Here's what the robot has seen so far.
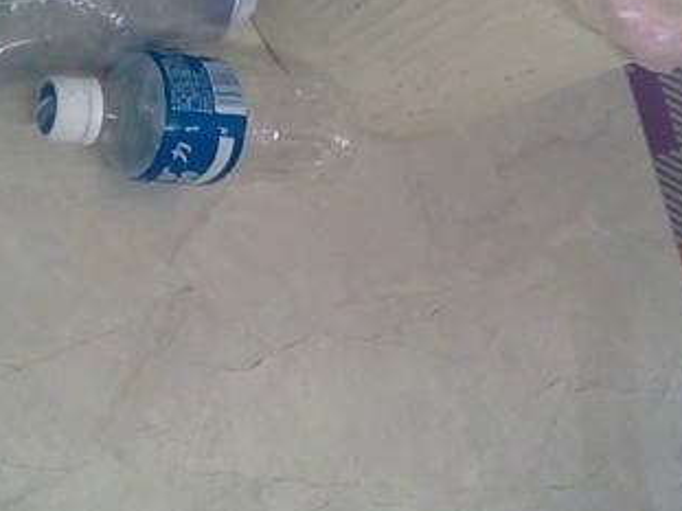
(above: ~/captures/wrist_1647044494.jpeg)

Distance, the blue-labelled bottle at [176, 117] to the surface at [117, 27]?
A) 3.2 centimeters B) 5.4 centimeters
B) 5.4 centimeters
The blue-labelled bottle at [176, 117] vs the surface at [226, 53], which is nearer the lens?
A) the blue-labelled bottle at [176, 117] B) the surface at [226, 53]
A) the blue-labelled bottle at [176, 117]
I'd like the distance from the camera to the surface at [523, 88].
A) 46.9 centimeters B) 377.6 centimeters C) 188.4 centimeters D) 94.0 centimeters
A) 46.9 centimeters
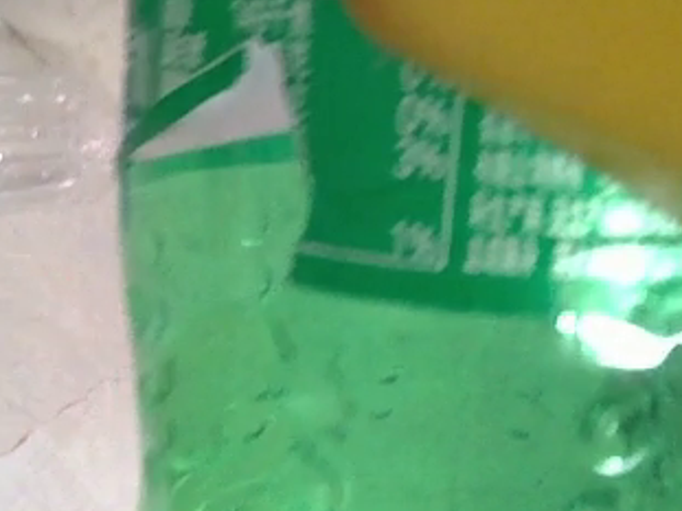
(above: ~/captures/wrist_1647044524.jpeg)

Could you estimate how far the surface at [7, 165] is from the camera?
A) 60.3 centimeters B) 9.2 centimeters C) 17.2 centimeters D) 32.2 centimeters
D) 32.2 centimeters
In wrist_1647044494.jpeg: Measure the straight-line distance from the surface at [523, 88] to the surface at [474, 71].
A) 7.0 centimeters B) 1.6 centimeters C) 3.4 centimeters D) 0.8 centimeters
C) 3.4 centimeters
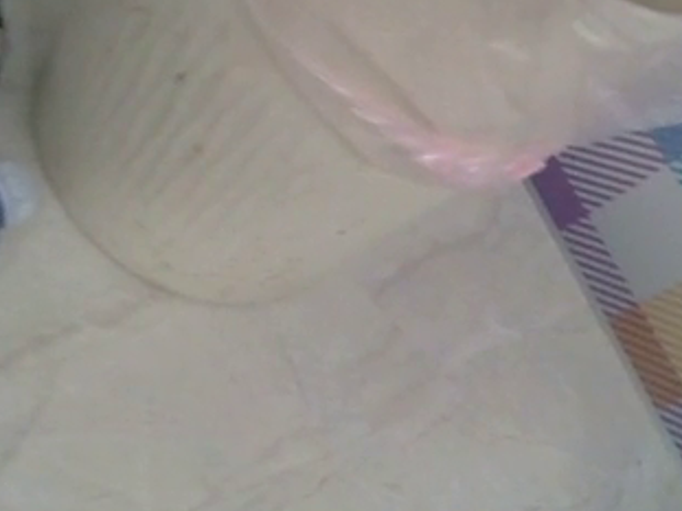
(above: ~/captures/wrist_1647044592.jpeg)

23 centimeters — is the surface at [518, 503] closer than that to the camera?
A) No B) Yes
A) No
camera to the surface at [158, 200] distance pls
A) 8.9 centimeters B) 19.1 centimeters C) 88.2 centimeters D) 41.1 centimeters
D) 41.1 centimeters
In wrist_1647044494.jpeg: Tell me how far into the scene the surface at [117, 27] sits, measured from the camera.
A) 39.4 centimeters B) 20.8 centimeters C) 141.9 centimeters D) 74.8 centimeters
A) 39.4 centimeters
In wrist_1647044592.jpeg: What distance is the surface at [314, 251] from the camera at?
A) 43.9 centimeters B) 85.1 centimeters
A) 43.9 centimeters
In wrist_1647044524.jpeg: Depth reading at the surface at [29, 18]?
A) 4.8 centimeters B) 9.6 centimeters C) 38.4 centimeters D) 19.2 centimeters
C) 38.4 centimeters
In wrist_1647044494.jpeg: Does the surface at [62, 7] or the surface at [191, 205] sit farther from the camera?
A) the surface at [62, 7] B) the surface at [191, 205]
B) the surface at [191, 205]
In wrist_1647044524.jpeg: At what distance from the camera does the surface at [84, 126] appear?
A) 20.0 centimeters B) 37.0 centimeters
B) 37.0 centimeters
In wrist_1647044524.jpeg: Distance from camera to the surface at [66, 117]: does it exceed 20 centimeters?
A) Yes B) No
A) Yes
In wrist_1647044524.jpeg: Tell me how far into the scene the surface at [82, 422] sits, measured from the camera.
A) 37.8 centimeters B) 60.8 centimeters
A) 37.8 centimeters
